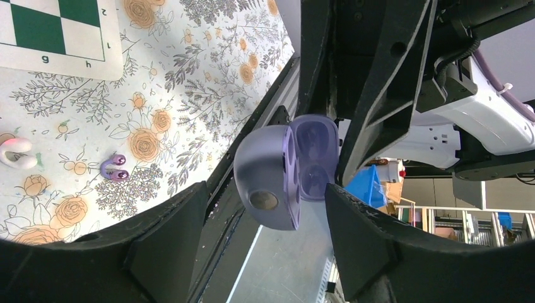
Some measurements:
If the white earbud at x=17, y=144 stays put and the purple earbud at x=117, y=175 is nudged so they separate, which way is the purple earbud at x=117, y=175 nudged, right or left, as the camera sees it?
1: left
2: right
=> 2
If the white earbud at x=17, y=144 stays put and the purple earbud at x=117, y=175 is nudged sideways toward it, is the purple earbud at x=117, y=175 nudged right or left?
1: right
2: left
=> 2
